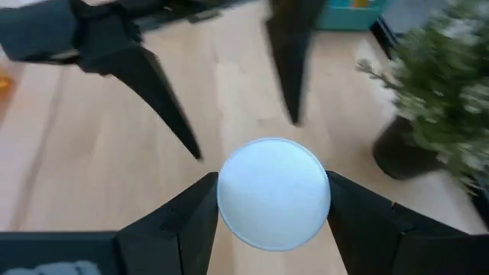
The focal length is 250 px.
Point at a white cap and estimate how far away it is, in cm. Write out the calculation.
Position in the image: (273, 195)
Opposite edges: (273, 138), (273, 250)
Size in the image = 250 - 138 = 112 px
Real size: about 4.4 cm
Distance from the camera = focal length * real size / size in the image = 250 * 4.4 / 112 = 9.8 cm
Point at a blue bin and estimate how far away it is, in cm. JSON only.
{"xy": [341, 17], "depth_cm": 40.9}
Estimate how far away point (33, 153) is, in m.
0.252
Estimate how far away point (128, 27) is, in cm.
12.1
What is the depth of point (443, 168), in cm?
25.5
